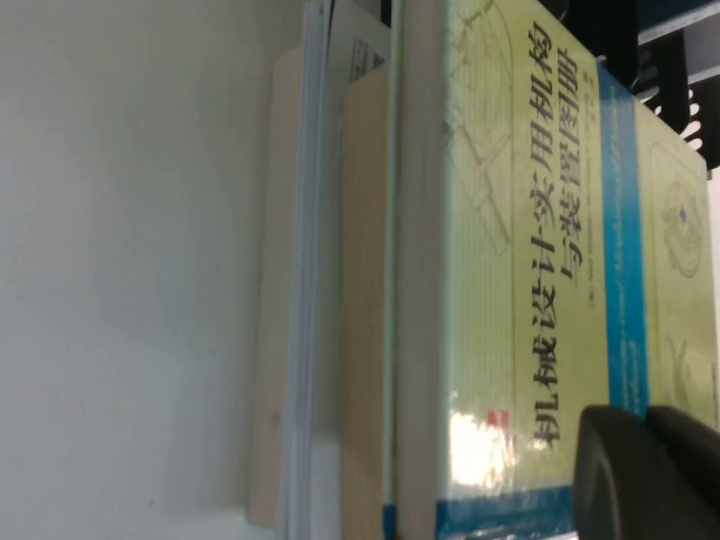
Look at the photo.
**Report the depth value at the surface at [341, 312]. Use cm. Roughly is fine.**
Approximately 22 centimetres.

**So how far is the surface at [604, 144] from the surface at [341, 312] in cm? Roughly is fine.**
Approximately 12 centimetres.

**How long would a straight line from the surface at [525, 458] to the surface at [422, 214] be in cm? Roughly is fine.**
That's roughly 7 centimetres.

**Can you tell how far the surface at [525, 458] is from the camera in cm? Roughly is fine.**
Approximately 19 centimetres.

